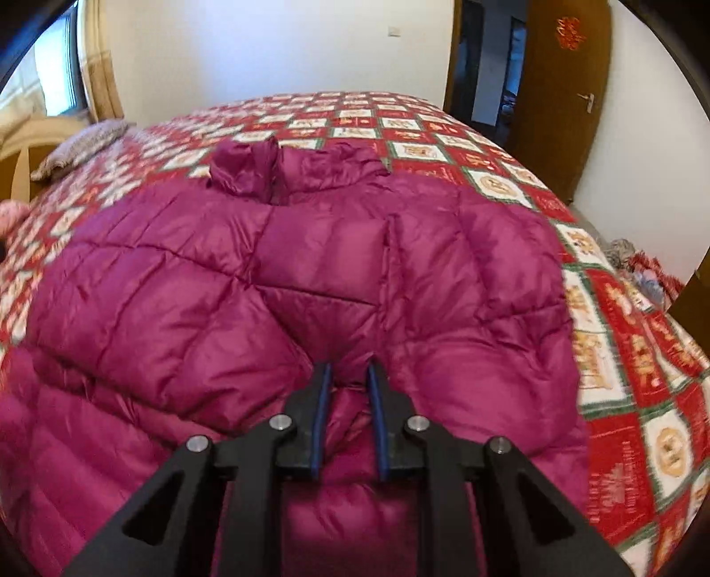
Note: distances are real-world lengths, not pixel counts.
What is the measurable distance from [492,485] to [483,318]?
8.8 centimetres

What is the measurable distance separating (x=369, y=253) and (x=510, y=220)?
0.11 metres

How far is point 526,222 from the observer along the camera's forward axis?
0.17 metres

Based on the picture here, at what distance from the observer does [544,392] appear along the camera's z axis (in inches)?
3.80

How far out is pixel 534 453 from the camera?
8.2cm

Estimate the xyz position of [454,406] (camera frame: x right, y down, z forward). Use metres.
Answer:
(0.044, 0.043, 0.100)

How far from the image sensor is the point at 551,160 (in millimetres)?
1372

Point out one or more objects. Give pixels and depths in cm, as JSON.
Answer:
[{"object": "magenta puffer jacket", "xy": [284, 275], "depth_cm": 13.6}]

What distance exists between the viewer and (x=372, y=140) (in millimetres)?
377

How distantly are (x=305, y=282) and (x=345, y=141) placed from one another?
0.33m

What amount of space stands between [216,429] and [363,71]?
202.8cm

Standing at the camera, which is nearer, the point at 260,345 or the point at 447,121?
the point at 260,345

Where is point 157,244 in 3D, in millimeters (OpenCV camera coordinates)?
(-125, -38, 145)

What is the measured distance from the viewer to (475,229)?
0.17 meters

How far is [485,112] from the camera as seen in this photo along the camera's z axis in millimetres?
2493

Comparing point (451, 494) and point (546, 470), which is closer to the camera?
point (451, 494)

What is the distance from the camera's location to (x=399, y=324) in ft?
0.42

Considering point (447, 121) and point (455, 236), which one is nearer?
point (455, 236)
